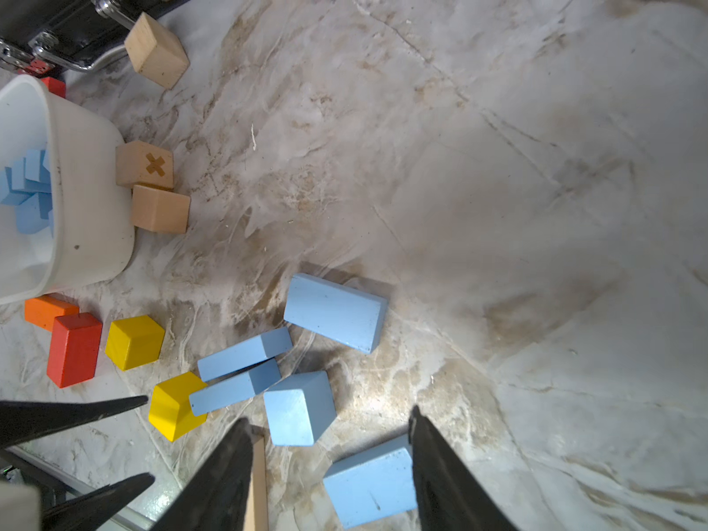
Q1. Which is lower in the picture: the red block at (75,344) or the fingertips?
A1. the fingertips

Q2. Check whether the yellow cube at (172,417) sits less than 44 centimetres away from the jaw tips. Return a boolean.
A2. true

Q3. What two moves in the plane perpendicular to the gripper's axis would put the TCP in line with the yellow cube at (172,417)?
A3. 11.7 centimetres to the left, then 10.2 centimetres down

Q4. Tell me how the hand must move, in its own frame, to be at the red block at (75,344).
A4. 25.1 centimetres to the left, then 10.6 centimetres down, then 16.0 centimetres forward

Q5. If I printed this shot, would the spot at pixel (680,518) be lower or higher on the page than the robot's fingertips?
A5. lower

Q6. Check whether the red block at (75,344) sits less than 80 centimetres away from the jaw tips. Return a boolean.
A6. true

